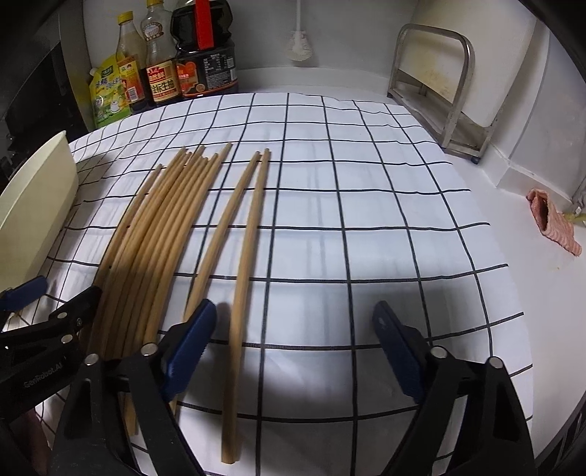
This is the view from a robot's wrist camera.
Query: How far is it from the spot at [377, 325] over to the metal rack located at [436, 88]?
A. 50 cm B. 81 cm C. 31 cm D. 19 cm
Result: C
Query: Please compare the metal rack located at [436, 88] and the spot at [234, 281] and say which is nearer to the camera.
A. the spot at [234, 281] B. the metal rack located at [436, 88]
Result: A
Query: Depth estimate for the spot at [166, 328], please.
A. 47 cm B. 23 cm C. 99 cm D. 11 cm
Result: D
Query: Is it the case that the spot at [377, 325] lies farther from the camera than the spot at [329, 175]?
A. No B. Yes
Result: A
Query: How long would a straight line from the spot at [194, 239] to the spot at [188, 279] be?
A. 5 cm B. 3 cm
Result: B
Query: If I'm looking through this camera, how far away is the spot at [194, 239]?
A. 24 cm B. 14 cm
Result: B
